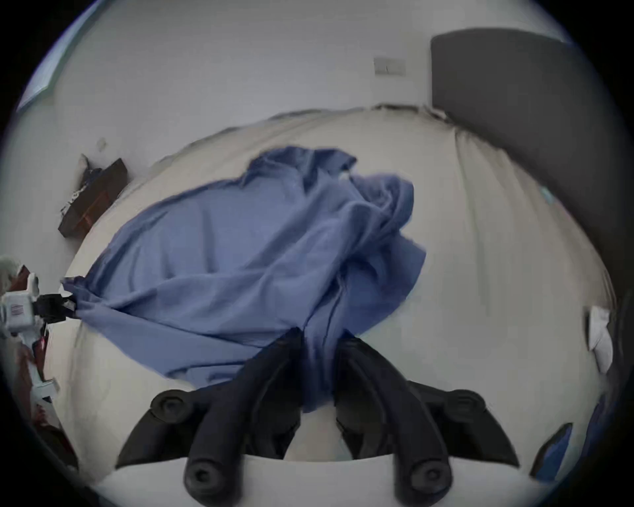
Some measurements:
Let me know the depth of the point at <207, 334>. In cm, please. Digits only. 14.6
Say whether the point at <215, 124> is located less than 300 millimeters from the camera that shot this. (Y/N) N
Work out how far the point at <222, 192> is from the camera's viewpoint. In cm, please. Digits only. 32.1
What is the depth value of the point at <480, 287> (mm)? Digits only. 138
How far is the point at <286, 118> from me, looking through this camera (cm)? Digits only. 80.3
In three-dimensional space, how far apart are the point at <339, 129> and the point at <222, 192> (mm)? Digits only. 421
